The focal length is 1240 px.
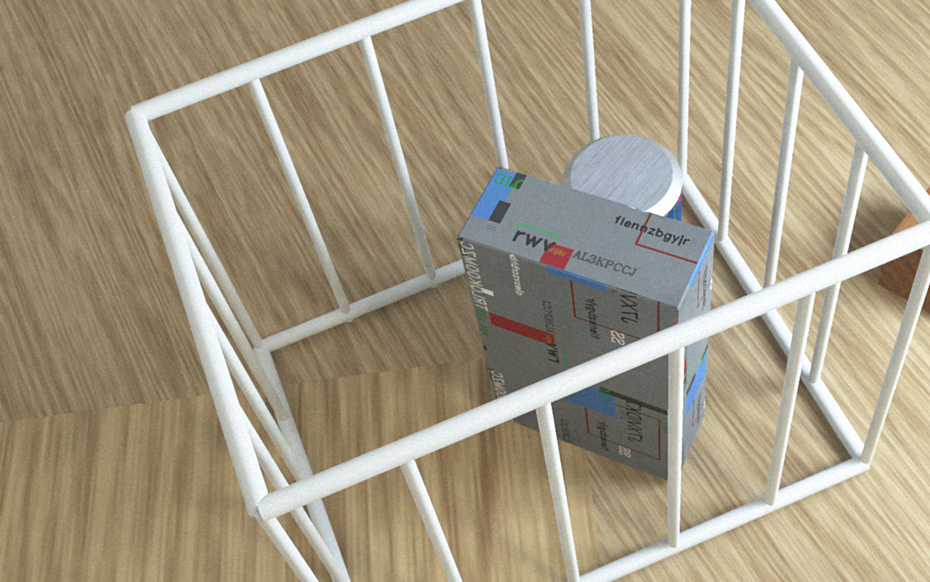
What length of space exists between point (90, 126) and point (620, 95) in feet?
1.103

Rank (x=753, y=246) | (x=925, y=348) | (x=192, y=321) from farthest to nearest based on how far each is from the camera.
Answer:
(x=753, y=246)
(x=925, y=348)
(x=192, y=321)

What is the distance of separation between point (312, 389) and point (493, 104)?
0.611ft

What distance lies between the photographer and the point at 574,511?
609mm

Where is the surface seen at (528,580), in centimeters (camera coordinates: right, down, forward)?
(3.0, 13.8, 59.3)

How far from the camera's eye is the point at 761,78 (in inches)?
29.18

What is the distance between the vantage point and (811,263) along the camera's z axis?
66.7cm

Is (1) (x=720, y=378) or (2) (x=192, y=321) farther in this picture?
(1) (x=720, y=378)

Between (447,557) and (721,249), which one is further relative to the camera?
(721,249)

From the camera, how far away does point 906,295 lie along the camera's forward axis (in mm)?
645

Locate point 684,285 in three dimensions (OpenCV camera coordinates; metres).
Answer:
(0.084, -0.002, 0.480)

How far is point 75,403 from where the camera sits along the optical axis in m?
0.682

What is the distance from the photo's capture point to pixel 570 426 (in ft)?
2.003

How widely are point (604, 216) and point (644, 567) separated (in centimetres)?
18.1

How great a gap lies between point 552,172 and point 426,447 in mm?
338

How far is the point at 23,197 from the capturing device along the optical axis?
76.9cm

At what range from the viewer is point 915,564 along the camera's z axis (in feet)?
1.880
